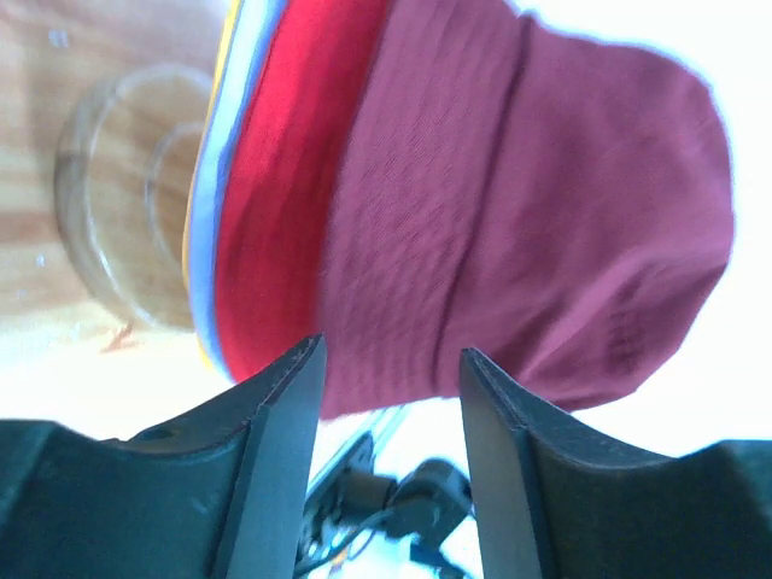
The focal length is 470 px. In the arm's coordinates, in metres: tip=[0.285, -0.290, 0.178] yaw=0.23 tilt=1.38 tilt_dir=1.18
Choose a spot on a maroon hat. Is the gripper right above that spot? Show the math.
Maroon hat: at (532, 214)
Where the gripper would land: (16, 333)
Error right in the image ≈ 0.046 m
Error up in the image ≈ 0.053 m
Image right, in the arm's axes = (cos(yaw), sin(yaw)) = (cos(0.23), sin(0.23)) = (0.974, 0.228)
Image up, in the arm's axes = (-sin(yaw), cos(yaw)) = (-0.228, 0.974)
Move = error right × image right + error up × image up = 0.046 × (0.974, 0.228) + 0.053 × (-0.228, 0.974) = (0.033, 0.062) m
Goal = tip + move = (0.285, -0.290) + (0.033, 0.062) = (0.318, -0.228) m
Length of the move = √(0.033² + 0.062²) = 0.070 m
Lined up (within 0.02 m)? 0.070 ≥ 0.02, so no
